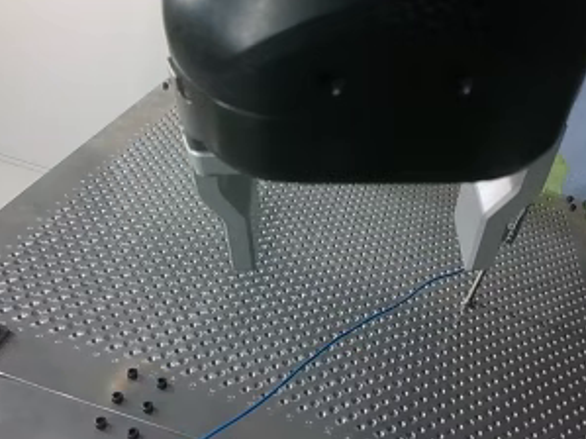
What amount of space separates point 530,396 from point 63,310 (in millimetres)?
516

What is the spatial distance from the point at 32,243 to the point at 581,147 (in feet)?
3.664

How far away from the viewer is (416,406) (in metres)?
0.614

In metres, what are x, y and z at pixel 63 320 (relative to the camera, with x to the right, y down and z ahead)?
(-0.235, 0.104, 0.621)

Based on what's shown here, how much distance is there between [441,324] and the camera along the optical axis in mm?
728

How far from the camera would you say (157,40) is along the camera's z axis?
164.8 cm

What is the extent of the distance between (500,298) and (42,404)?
0.568m

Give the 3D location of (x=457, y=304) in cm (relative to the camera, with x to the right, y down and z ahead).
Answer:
(21.4, 11.1, 76.5)

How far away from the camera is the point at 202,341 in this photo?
63.1 centimetres

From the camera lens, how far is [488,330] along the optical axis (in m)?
0.735

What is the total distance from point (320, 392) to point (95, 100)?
145.5 cm

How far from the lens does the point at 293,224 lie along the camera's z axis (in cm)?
84.0

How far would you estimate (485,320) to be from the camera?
29.47 inches

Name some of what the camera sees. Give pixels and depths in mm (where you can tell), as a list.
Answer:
- cable (334, 340)
- thin post (473, 292): 764 mm

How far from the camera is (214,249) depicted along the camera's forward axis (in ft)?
2.493

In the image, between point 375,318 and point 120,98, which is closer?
point 375,318

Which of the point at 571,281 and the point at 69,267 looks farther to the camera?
the point at 571,281

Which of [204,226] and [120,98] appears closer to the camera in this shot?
[204,226]
